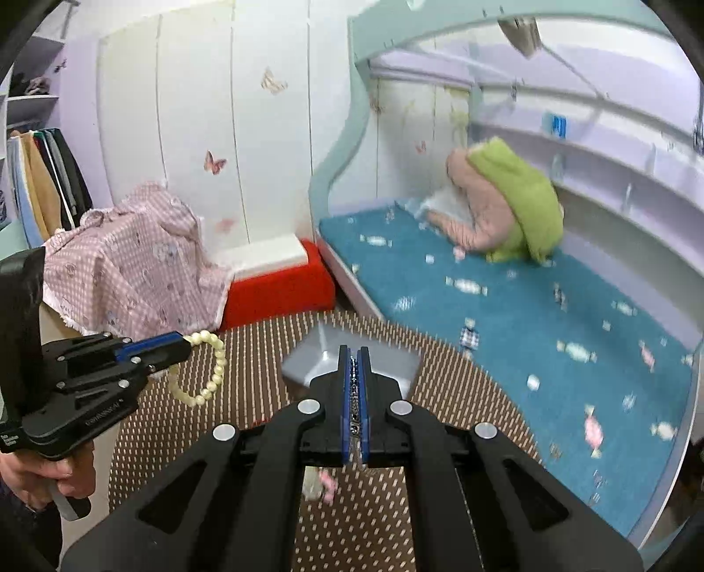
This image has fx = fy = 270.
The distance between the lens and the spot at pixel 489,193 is 1.05 meters.
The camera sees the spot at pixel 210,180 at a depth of 1.20 meters.
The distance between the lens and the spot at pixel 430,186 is 1.69 meters.
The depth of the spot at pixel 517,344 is 0.73 meters.
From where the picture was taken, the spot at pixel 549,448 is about 0.43 meters away.
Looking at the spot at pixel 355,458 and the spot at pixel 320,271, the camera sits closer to the spot at pixel 355,458.
